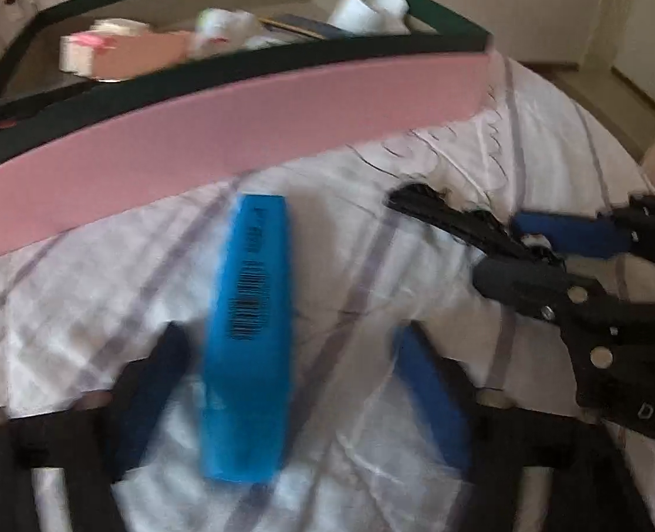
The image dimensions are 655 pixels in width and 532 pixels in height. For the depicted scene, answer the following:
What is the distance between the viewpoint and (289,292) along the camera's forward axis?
11.1cm

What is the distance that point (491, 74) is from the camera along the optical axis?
0.234 m

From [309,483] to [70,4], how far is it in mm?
365

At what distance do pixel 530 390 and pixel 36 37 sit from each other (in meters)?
0.385

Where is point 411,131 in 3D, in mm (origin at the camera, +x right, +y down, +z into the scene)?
(46, -71, 181)

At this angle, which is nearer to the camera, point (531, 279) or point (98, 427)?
point (98, 427)

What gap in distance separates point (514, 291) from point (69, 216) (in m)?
0.178

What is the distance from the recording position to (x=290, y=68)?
124 millimetres

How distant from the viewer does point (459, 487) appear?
0.090 m

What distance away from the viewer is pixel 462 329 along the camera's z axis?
0.121 meters

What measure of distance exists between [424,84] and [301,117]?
0.067 m

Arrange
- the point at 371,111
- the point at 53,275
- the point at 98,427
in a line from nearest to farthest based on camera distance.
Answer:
the point at 98,427, the point at 53,275, the point at 371,111

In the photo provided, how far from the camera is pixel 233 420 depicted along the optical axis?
0.276 feet

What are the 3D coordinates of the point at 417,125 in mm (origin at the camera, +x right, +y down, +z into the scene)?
(50, -74, 180)

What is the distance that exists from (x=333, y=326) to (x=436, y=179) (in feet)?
0.291

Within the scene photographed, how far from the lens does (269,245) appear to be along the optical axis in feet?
0.390

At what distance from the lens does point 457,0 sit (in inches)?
51.36

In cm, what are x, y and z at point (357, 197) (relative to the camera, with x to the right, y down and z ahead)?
(1.3, -2.9, 15.1)

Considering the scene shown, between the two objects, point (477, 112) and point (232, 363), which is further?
point (477, 112)

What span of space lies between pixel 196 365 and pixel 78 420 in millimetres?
47

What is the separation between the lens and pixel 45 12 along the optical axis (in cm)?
17.7

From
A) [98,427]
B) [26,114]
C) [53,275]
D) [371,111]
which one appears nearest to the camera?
[98,427]

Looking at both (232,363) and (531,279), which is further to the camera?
(531,279)
